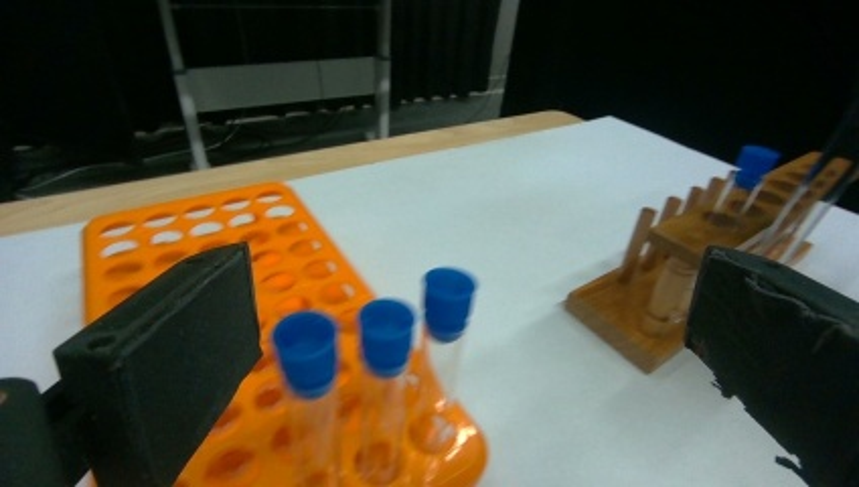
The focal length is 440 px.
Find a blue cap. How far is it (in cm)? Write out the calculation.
Pixel: (302, 335)
Edge pixels: (304, 311), (304, 396)
Apparent span = 396 − 311 = 85 px
True span ≈ 2.1 cm
Depth = focal length × true span / apparent span = 440 × 2.1 / 85 = 10.9 cm
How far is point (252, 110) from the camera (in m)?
2.061
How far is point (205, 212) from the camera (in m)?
0.299
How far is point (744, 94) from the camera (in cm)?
89.3
